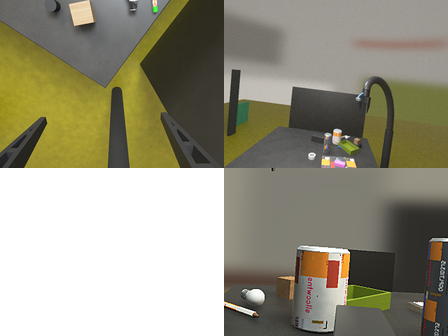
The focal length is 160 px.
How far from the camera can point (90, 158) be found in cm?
166.7

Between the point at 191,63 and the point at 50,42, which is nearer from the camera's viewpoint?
the point at 50,42

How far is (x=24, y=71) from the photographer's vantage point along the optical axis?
4.431ft

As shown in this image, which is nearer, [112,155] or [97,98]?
[112,155]

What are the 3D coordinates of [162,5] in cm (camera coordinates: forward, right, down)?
(33.7, 10.4, -16.1)

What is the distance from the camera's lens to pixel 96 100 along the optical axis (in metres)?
1.43

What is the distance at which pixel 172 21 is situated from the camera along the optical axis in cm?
119.1

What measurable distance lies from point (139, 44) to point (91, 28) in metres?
0.95

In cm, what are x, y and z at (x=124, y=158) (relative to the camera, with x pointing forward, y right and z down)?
(66.9, 5.1, 30.3)

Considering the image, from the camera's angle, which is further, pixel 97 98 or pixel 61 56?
pixel 97 98

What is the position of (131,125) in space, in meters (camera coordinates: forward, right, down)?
(1.519, 0.184, 0.381)

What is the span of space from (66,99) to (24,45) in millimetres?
536

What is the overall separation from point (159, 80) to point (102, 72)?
0.51m

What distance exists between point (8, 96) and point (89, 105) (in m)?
0.70

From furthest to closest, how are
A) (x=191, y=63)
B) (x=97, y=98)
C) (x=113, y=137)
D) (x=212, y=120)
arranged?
1. (x=97, y=98)
2. (x=113, y=137)
3. (x=191, y=63)
4. (x=212, y=120)

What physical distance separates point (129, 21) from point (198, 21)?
644 millimetres

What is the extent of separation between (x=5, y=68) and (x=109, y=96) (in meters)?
0.87

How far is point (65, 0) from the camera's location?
33.7 cm

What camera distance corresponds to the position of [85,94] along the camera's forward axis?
1.42 metres

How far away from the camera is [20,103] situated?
145.8 centimetres

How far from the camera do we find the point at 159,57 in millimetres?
1015

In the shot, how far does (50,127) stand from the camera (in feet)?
5.05

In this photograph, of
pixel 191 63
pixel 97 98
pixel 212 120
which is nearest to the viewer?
pixel 212 120
